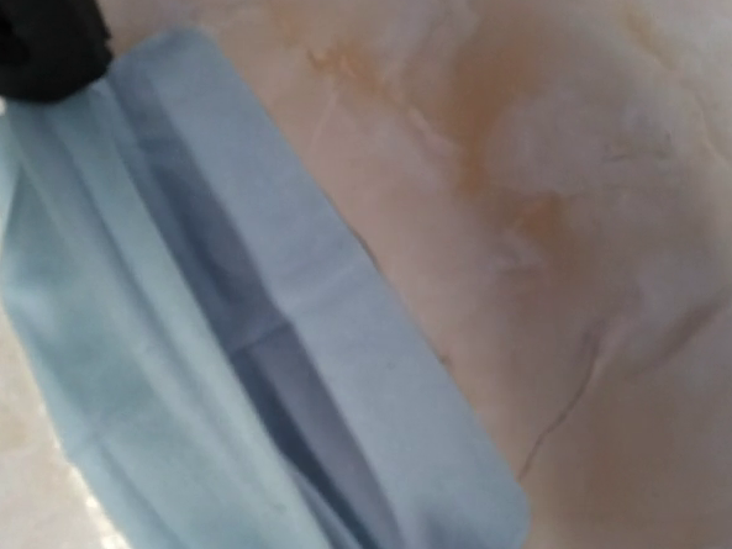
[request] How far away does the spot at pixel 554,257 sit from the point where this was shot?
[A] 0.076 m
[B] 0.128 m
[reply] B
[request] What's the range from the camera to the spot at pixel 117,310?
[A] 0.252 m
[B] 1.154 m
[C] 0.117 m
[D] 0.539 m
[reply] C
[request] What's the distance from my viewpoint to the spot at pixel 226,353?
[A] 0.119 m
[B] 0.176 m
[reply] A
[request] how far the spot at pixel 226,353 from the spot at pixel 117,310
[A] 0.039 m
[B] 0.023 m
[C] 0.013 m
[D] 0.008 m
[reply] B
